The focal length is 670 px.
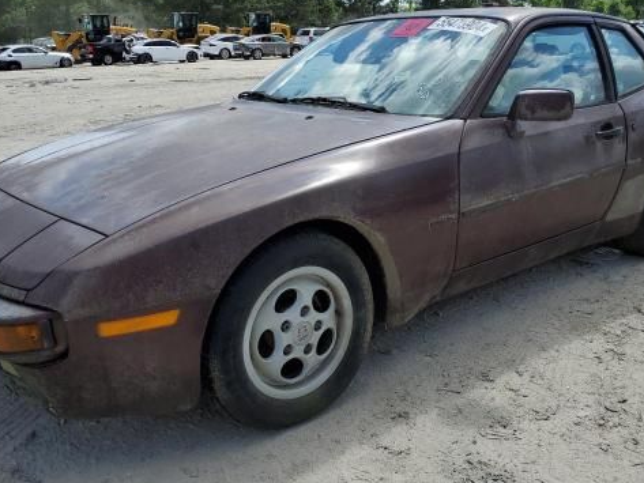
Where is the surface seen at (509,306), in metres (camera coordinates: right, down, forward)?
(0.98, 0.34, 3.50)

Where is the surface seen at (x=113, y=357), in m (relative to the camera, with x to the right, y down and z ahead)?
(-0.62, 0.35, 1.97)

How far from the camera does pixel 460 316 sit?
3397 mm

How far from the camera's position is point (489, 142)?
2.85m

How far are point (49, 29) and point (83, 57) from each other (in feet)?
146

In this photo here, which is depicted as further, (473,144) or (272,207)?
(473,144)

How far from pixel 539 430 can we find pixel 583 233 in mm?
1377

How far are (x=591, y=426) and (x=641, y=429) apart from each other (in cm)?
17

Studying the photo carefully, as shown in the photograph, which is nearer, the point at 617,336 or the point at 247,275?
the point at 247,275

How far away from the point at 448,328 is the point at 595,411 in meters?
0.85

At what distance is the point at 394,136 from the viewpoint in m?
2.63

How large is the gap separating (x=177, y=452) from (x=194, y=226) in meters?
0.85

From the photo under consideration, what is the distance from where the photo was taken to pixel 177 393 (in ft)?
6.98

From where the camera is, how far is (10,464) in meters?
2.28

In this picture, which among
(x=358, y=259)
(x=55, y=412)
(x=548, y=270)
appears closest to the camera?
(x=55, y=412)

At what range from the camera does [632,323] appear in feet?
10.8

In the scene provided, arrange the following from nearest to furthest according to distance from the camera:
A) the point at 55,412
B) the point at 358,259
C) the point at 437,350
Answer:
the point at 55,412 < the point at 358,259 < the point at 437,350

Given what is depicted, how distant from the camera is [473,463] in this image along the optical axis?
2.28 m

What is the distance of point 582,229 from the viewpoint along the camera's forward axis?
3.45 m

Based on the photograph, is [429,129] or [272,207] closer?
[272,207]

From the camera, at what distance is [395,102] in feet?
9.71

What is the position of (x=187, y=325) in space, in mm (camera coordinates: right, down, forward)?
(-420, 263, 2064)

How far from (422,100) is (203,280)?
4.57ft
